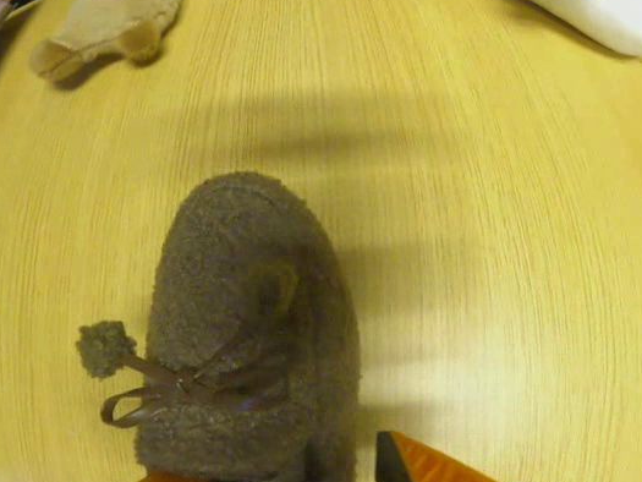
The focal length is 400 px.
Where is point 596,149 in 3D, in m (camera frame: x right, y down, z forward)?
(0.176, -0.073, 0.210)

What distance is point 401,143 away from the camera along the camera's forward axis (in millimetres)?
222

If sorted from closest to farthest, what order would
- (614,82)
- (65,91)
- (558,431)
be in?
(558,431) → (614,82) → (65,91)

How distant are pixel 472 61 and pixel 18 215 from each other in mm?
350

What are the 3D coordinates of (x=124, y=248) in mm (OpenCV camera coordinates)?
(-118, 3, 221)

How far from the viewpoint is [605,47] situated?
234 mm

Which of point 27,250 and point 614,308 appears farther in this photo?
point 27,250

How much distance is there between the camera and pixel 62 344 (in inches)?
8.12

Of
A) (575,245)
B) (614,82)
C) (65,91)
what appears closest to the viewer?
(575,245)

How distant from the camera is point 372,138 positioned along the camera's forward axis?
0.738 feet

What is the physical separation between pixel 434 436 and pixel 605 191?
192 mm

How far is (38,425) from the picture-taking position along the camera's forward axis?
0.630ft

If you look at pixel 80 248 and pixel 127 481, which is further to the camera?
pixel 80 248

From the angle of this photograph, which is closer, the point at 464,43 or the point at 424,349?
the point at 424,349

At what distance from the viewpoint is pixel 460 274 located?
19.6 cm

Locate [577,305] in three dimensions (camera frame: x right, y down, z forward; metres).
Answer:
(0.139, 0.036, 0.183)

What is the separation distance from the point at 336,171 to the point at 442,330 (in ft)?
0.369

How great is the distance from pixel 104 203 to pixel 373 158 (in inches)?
6.71

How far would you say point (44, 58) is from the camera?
0.764ft

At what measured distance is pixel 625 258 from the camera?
187 millimetres

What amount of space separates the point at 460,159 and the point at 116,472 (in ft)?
0.964

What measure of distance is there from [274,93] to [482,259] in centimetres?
17.1

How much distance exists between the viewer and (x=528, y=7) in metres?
0.254
